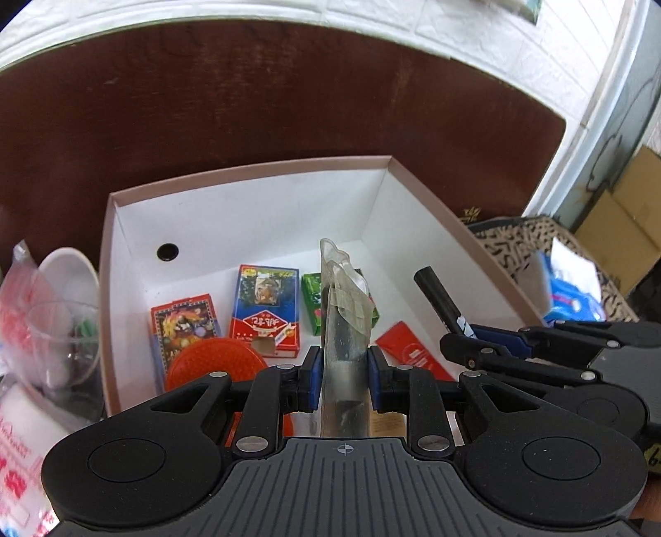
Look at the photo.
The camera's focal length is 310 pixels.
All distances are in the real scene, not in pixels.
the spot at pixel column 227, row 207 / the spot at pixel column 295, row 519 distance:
25 cm
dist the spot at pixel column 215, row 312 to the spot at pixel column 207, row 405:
20 cm
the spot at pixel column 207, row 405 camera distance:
7 cm
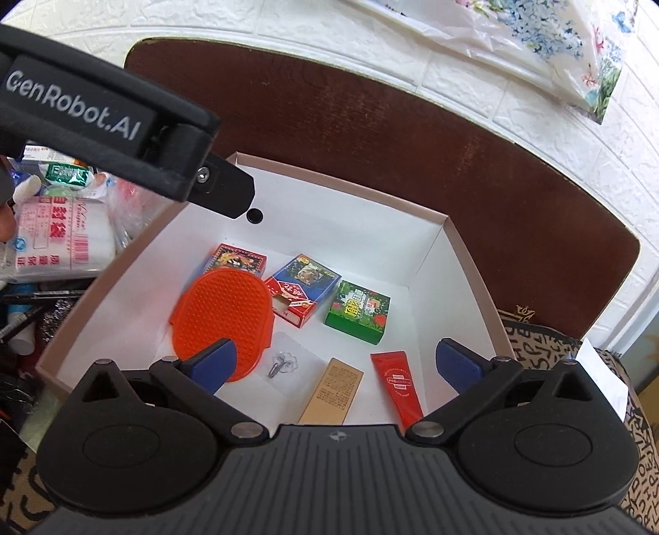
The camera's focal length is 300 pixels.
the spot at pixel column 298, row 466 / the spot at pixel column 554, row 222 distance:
44 cm
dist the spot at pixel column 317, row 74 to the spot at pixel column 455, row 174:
19 cm
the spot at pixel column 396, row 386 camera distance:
27 cm
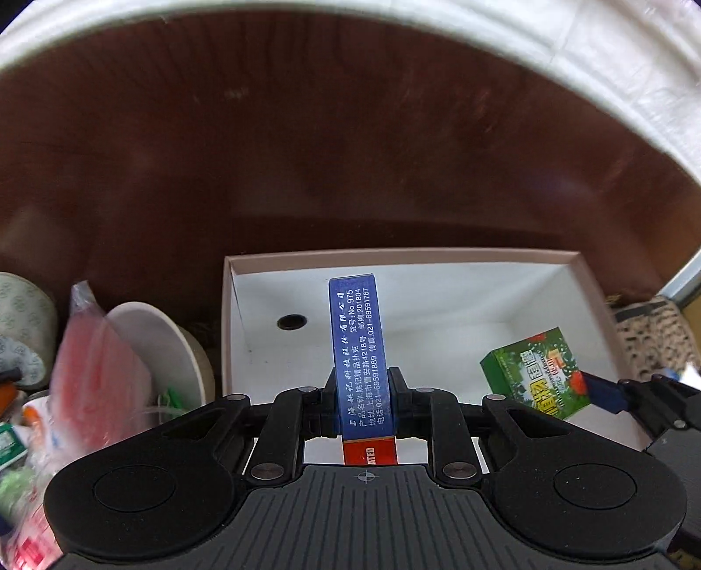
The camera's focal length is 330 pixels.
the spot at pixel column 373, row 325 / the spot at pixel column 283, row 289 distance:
8 cm
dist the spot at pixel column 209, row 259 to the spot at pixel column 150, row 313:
6 cm
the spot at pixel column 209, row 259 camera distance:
17 cm
